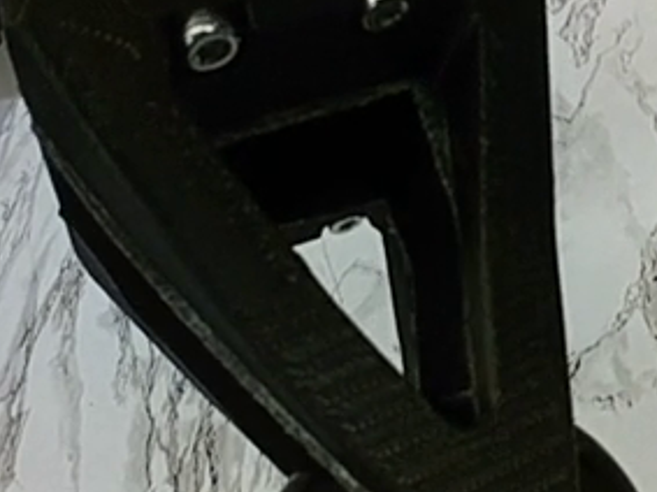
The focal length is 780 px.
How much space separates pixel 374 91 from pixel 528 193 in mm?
26

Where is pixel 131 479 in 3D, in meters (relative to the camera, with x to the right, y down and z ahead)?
(-0.105, 0.121, 0.393)

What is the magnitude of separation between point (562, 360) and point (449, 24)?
43 mm

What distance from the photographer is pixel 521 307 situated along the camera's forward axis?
85 millimetres

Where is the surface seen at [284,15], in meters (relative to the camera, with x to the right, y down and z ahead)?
(-0.005, -0.025, 0.084)

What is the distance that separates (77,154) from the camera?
0.081 meters

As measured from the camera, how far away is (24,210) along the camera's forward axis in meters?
0.613

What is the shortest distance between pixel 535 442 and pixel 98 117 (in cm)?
5.6

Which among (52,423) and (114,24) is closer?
(114,24)

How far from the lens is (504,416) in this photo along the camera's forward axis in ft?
0.266

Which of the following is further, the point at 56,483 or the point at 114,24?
the point at 56,483

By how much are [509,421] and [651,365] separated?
0.202m

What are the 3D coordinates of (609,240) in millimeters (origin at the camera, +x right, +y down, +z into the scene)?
(109, -2, 291)

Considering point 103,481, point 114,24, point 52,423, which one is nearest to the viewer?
point 114,24

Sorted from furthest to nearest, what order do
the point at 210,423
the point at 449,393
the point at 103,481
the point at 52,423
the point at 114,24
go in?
the point at 52,423 → the point at 103,481 → the point at 210,423 → the point at 449,393 → the point at 114,24

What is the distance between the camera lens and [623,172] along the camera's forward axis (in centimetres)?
30.1

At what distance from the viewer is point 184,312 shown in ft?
0.273

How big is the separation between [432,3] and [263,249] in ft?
0.122

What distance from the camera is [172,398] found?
40.1 cm

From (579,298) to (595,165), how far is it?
0.198ft

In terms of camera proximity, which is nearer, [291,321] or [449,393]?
[291,321]

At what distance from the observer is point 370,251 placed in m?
0.363

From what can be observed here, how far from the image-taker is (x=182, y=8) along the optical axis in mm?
80
